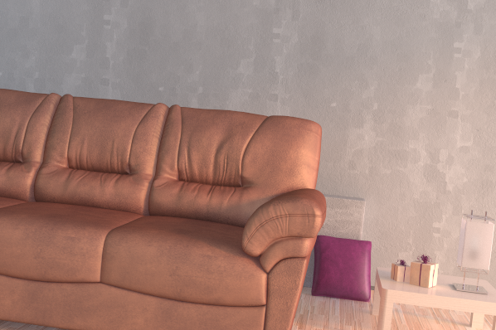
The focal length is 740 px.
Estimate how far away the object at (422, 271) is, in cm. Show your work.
Edges: (425, 255), (425, 287)
Actual size ≈ 15.2 cm
Size in pixels = 287 - 255 = 32 px
Distance = focal length × actual size / size in pixels = 740 × 15.2 / 32 = 351.5 cm
